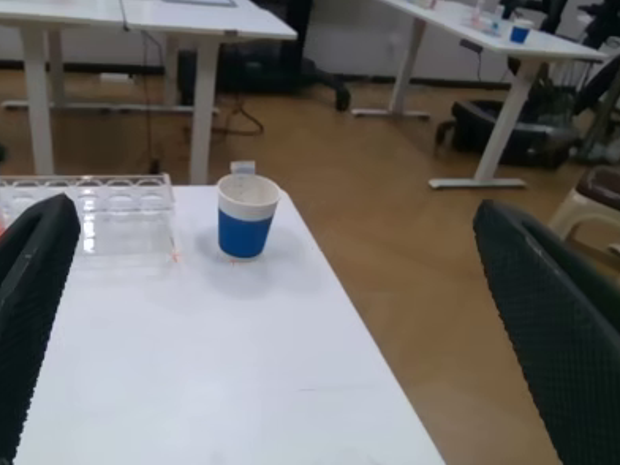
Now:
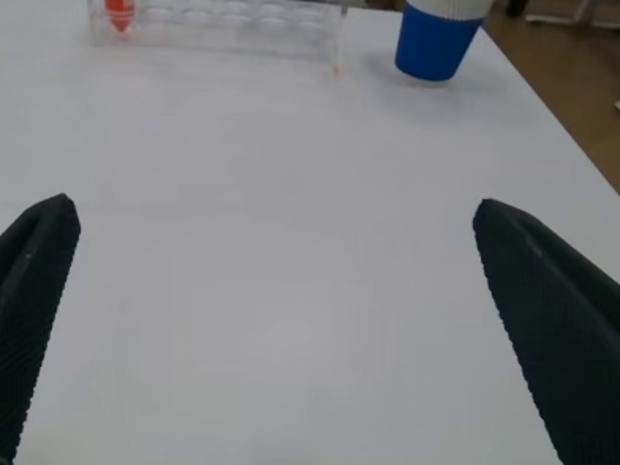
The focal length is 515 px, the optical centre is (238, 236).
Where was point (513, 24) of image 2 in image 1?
[342, 117]
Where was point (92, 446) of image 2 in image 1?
out of view
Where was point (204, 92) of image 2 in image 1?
[70, 298]
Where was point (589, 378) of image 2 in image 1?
on the gripper
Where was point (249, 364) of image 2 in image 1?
out of view
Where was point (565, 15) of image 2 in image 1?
[381, 106]
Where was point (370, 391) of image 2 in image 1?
out of view
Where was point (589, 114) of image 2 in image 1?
[410, 192]
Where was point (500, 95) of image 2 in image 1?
[298, 261]
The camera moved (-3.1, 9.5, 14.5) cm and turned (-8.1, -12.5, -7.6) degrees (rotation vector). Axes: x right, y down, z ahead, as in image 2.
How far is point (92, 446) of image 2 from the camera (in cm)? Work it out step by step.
Same point in image 1: out of view, so can't triangulate
Depth ≈ 22.2 cm
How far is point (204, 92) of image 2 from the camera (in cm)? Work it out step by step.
Same point in image 1: (70, 298)
Lens distortion: small
With the camera's turn undone = (70, 298) rotated by (8.1, 12.5, 7.6) degrees = (187, 209)
Shift in y = 209 − 92 = 117 px
Pixels from centre = 209 − 236 = -27 px
Depth = (focal length × move down − pixels from centre × move ahead) / shift = (515 × 9.5 − (-27) × 14.5) / 117 = (4892.5 − (-391.5)) / 117 = 5284 / 117 = 45.2 cm
